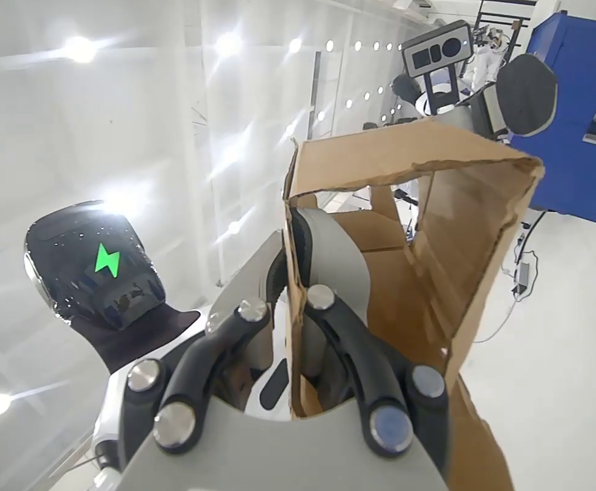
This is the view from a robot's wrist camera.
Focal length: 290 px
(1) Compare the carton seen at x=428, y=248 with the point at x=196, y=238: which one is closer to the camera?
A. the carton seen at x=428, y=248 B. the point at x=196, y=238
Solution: A. the carton seen at x=428, y=248
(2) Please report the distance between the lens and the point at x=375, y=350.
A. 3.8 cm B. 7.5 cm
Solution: B. 7.5 cm
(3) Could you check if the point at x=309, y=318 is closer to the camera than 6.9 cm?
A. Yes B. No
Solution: B. No
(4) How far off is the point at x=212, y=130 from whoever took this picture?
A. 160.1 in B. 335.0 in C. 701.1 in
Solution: A. 160.1 in
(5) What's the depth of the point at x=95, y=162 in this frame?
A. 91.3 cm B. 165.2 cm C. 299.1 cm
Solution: C. 299.1 cm
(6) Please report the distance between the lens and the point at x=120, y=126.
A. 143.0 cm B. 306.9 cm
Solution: B. 306.9 cm
